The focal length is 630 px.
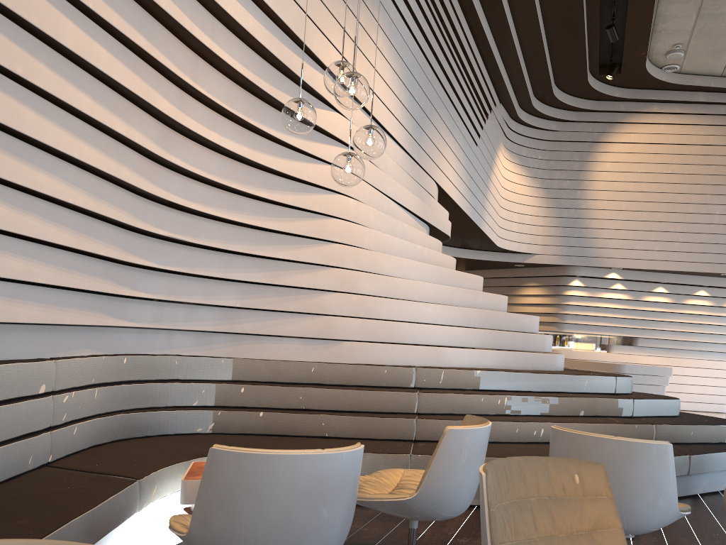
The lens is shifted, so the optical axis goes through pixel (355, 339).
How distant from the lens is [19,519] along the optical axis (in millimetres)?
2302

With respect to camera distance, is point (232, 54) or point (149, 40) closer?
point (149, 40)

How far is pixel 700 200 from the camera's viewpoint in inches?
454

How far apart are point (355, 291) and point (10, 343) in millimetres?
2523

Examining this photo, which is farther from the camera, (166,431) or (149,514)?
(166,431)

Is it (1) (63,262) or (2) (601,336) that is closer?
(1) (63,262)

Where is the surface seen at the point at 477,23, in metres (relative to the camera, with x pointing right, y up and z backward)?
(1.57, 4.08, -8.07)

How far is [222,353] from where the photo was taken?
14.5 ft

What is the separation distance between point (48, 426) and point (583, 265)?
1065 cm

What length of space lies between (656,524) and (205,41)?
10.4 feet

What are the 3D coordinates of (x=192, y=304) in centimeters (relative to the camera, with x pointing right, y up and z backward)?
(-119, 26, -457)

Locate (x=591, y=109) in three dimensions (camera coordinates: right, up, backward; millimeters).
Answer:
(4392, 4288, -11636)

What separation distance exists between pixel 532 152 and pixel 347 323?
8606 mm

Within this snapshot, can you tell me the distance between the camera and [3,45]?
2172 millimetres

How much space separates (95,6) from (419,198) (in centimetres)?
427

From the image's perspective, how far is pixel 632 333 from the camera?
41.7 ft

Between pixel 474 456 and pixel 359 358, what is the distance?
2031 millimetres

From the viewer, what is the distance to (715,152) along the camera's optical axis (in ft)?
37.7

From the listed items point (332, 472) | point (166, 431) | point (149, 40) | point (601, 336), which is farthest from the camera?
point (601, 336)

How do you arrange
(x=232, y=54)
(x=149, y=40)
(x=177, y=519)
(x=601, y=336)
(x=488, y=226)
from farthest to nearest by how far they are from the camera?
(x=601, y=336) → (x=488, y=226) → (x=232, y=54) → (x=149, y=40) → (x=177, y=519)

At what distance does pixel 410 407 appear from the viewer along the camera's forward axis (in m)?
4.75

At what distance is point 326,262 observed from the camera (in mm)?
4589

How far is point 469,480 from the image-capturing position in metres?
2.89
